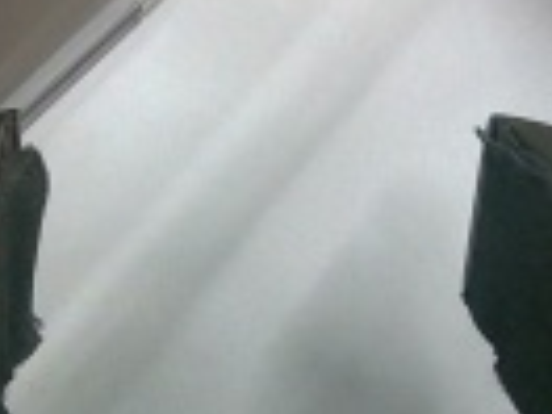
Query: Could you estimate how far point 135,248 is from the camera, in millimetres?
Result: Roughly 129 mm.
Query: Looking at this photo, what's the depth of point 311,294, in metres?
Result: Roughly 0.128 m.
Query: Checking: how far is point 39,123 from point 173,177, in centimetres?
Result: Roughly 2.4 cm.
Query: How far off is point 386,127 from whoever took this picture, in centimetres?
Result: Roughly 14.5 cm.
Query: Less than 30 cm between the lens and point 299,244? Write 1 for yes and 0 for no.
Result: 1
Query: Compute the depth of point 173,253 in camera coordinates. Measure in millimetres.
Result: Roughly 129 mm.
